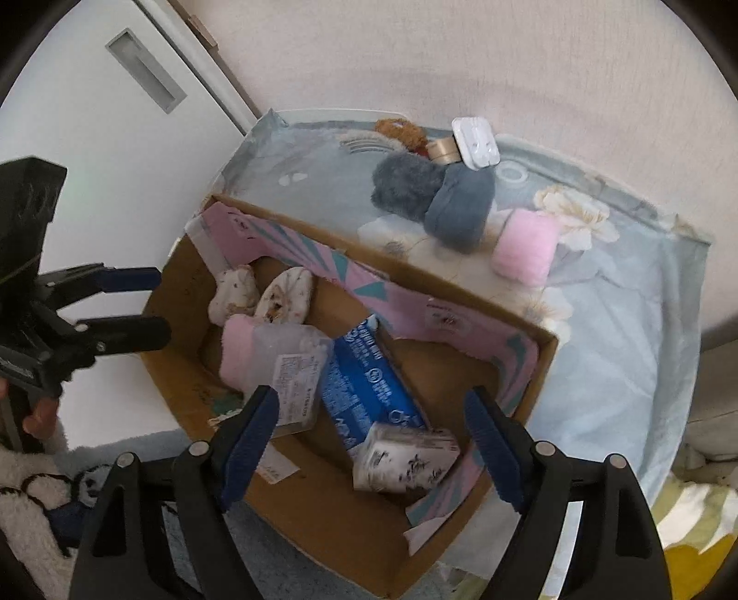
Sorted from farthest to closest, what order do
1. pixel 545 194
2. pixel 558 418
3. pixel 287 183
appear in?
1. pixel 287 183
2. pixel 545 194
3. pixel 558 418

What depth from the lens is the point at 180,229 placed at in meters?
0.35

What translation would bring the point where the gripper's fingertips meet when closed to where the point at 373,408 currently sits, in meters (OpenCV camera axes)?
(0.003, 0.034, 0.058)

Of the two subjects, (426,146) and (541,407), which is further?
(426,146)

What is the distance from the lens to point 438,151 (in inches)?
9.96

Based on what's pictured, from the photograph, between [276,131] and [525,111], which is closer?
[525,111]

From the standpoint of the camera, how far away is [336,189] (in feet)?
1.00

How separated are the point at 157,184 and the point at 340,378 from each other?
1.149 ft

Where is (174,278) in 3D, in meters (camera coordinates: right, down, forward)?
(-0.191, -0.028, 0.235)

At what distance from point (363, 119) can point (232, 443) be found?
0.37 metres

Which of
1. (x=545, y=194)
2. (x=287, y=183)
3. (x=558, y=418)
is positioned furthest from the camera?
(x=287, y=183)

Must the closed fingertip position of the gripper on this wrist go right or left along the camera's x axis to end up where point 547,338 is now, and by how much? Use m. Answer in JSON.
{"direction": "right", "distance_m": 0.083}

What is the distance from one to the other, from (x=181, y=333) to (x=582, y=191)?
454mm

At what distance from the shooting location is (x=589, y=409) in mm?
165

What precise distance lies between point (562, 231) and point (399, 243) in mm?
163

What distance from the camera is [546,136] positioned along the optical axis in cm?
21.2

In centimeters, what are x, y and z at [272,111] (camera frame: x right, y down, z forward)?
(-14.3, -29.6, 34.1)

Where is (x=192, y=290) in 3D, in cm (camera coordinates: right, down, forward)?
(-18.0, -1.6, 25.3)

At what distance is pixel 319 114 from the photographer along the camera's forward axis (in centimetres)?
32.4

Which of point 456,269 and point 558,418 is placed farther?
point 456,269

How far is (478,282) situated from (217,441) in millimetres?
221

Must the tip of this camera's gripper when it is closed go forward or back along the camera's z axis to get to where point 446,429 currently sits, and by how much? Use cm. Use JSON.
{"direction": "forward", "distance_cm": 5.3}

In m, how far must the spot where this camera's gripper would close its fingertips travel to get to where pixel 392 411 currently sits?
0.07

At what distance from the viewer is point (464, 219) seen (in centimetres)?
22.5

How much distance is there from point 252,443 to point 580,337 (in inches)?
9.50

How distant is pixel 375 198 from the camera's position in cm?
25.8

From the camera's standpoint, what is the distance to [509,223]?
0.23 m
